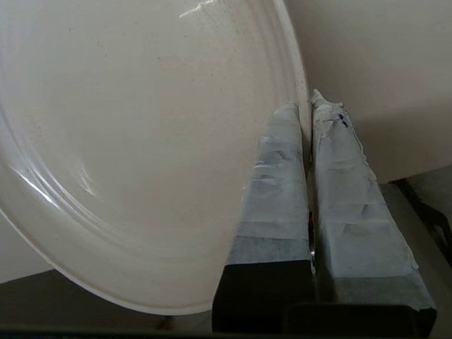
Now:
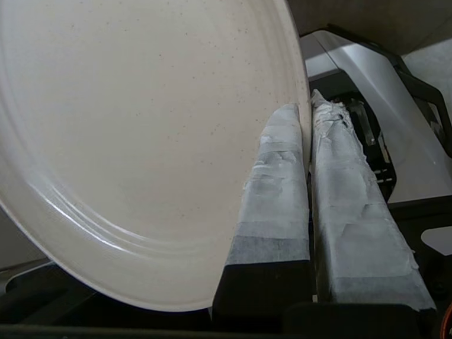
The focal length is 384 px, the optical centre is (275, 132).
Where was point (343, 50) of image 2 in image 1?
hidden
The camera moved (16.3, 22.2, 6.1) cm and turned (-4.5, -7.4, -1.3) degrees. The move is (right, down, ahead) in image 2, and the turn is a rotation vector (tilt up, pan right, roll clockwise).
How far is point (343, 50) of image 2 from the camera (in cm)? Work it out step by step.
Same point in image 1: hidden, so can't triangulate
Depth by eye ≈ 76.5 cm
